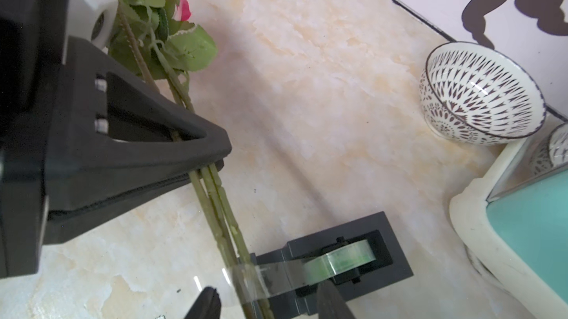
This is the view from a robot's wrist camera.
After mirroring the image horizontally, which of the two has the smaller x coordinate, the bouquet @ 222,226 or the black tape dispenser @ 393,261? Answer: the black tape dispenser
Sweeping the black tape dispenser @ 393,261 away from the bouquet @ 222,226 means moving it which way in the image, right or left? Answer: right
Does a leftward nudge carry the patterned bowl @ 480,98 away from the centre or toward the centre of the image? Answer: toward the centre
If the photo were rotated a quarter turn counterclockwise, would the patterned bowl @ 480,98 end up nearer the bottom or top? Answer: top
